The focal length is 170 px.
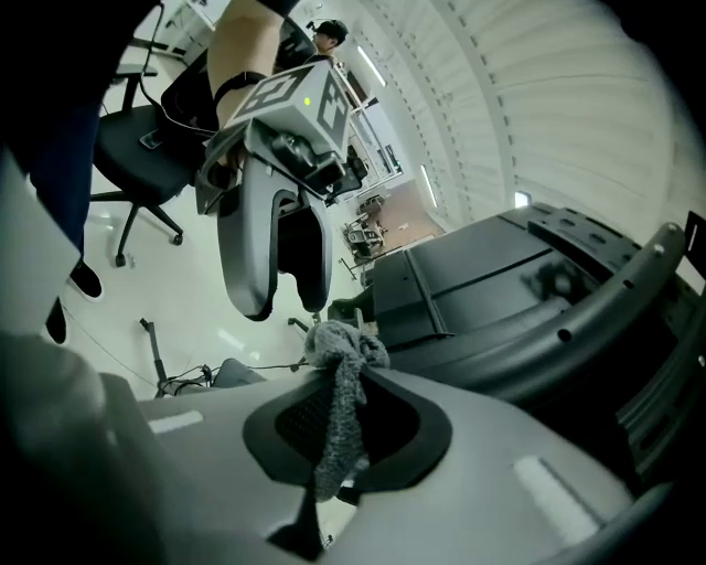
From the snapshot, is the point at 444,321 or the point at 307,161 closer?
the point at 307,161

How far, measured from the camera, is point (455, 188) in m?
3.028

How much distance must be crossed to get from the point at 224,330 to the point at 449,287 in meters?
1.195

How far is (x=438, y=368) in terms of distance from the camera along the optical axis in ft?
0.605

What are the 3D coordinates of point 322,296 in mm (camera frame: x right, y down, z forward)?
(-28, 13, 146)

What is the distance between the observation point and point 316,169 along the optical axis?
119mm

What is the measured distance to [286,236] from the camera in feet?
0.523

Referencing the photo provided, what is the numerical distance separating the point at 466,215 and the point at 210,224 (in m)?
4.414

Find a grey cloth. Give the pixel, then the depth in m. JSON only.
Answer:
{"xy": [340, 403], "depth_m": 0.076}

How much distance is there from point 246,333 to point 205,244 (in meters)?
0.690

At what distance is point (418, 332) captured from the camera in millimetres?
266

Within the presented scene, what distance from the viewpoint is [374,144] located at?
3.704m

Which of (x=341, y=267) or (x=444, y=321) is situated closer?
(x=444, y=321)

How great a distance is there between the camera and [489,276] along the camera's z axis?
290 millimetres

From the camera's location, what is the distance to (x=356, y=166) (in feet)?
6.926

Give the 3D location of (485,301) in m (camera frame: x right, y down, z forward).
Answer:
(0.237, 0.036, 0.253)

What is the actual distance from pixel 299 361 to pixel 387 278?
4.198 feet

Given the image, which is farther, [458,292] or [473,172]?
[473,172]
